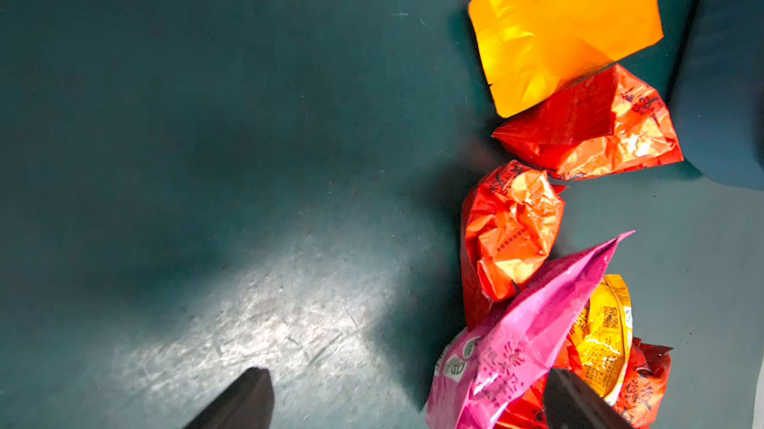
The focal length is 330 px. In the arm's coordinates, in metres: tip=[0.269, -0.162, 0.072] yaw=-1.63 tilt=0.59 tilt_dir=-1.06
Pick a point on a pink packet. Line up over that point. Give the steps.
Pink packet: pixel (501, 354)
Spot straight below the gripper: (341, 302)
Error right in the picture ≈ 0.059 m
Error up in the picture ≈ -0.020 m
Picture right, in the arm's axes = (cos(yaw), sin(yaw)) = (cos(-1.63), sin(-1.63)) = (-0.059, -0.998)
Picture up, in the arm's axes = (-sin(yaw), cos(yaw)) = (0.998, -0.059)
Move = error right × picture right + error up × picture up = 0.059 × (-0.059, -0.998) + (-0.020) × (0.998, -0.059) = (-0.023, -0.058) m
New position = tip + move = (0.269, -0.162) + (-0.023, -0.058) = (0.246, -0.220) m
Distance to move = √((-0.023)² + (-0.058)²) = 0.062 m
Lined up already (within 0.02 m)? 0.062 ≥ 0.02, so no
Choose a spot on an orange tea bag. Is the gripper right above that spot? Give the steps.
Orange tea bag: pixel (569, 17)
Spot straight below the gripper: (341, 302)
Error right in the picture ≈ 0.113 m
Error up in the picture ≈ 0.126 m
Picture right, in the arm's axes = (cos(yaw), sin(yaw)) = (cos(-1.63), sin(-1.63)) = (-0.059, -0.998)
Picture up, in the arm's axes = (-sin(yaw), cos(yaw)) = (0.998, -0.059)
Move = error right × picture right + error up × picture up = 0.113 × (-0.059, -0.998) + 0.126 × (0.998, -0.059) = (0.119, -0.120) m
New position = tip + move = (0.269, -0.162) + (0.119, -0.120) = (0.388, -0.282) m
Distance to move = √(0.119² + (-0.120)²) = 0.169 m
Lined up (within 0.02 m)? 0.169 ≥ 0.02, so no
